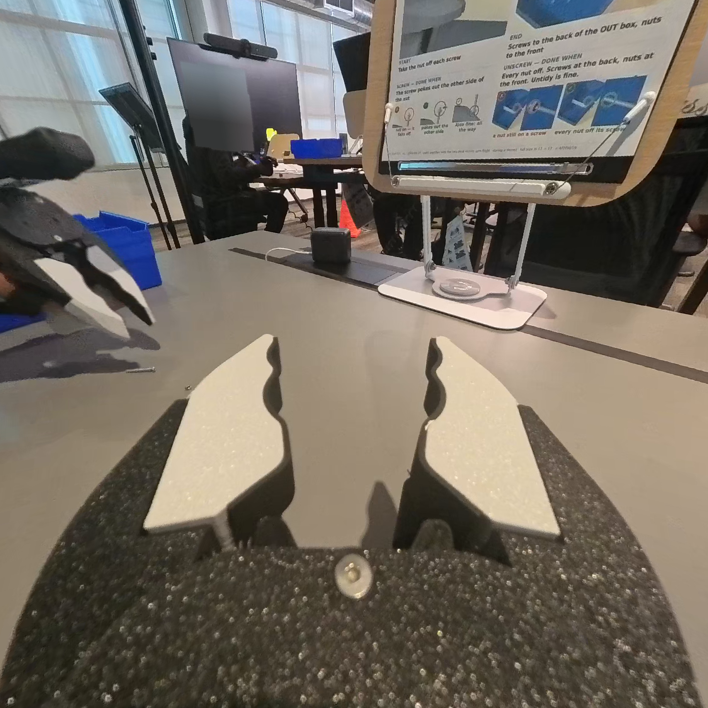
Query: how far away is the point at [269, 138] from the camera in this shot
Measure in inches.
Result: 119.6
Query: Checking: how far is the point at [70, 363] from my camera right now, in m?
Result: 0.361
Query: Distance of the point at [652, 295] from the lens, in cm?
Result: 90.2
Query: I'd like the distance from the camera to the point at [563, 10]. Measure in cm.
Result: 29.4
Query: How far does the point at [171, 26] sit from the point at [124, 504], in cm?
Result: 627.7
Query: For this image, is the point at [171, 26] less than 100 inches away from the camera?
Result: no
